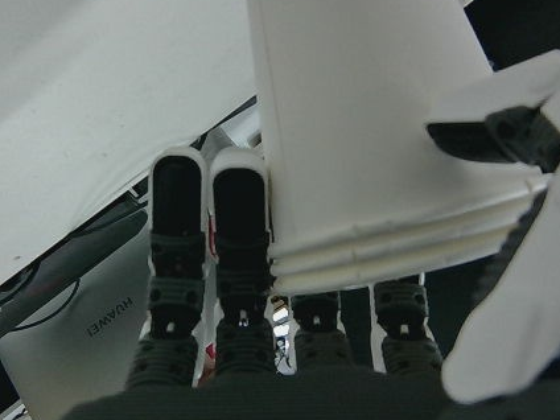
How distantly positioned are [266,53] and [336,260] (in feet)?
0.21

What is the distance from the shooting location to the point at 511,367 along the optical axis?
75 mm

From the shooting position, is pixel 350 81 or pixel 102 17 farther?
pixel 102 17

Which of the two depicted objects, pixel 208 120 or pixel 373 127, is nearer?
pixel 373 127

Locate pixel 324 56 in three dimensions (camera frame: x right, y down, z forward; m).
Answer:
(0.011, -0.039, 0.153)

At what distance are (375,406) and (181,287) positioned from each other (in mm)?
78

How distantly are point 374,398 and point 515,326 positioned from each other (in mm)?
24

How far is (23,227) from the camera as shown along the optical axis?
0.40 metres

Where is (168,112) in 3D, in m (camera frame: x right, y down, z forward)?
(-0.074, -0.065, 0.404)

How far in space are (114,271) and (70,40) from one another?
0.60 m

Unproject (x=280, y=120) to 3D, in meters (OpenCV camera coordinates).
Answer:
(0.000, -0.023, 0.157)

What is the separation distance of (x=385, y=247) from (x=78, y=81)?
0.21 metres

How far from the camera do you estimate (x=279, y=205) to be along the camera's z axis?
0.497 feet

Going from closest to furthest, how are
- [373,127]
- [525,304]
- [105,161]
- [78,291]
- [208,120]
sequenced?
[525,304], [373,127], [105,161], [208,120], [78,291]

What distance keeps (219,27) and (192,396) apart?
289 mm

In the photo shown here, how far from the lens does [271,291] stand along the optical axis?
15.8 centimetres

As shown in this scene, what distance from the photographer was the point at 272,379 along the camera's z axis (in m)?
0.09

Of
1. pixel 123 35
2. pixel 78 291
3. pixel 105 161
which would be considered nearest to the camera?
pixel 123 35

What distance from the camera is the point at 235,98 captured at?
0.48 m

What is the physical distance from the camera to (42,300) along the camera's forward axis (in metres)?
0.72

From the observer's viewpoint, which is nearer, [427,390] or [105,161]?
[427,390]

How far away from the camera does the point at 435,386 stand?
0.09m

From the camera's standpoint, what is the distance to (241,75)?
0.44 m
